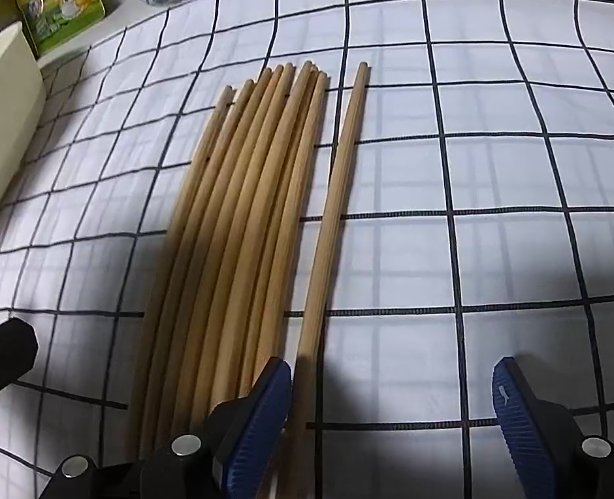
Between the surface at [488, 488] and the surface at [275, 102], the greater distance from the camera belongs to the surface at [275, 102].
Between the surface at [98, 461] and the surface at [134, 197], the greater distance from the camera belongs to the surface at [134, 197].
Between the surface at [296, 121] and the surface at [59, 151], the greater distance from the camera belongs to the surface at [59, 151].
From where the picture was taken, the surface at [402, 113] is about 6.8 in away.
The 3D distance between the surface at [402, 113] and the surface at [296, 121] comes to 1.9 in.
